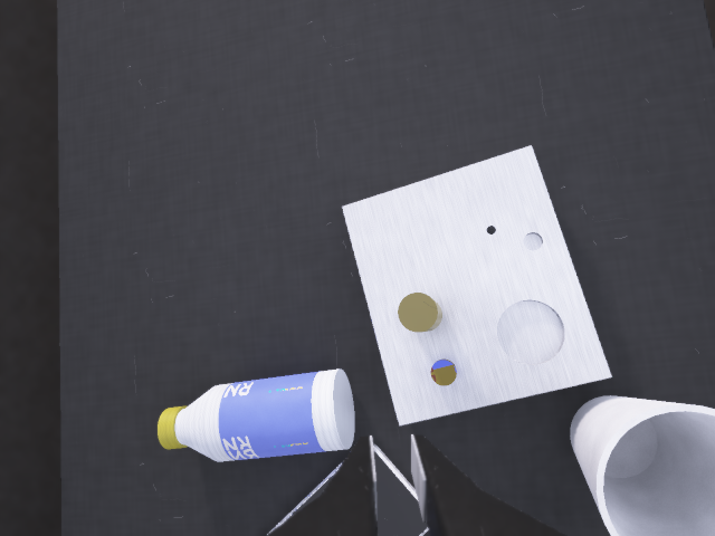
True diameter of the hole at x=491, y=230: 0.6 centimetres
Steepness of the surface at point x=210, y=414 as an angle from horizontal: 20°
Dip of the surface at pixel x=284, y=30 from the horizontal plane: 0°
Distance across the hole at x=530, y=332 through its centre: 4.1 centimetres
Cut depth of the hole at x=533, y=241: 0.5 centimetres
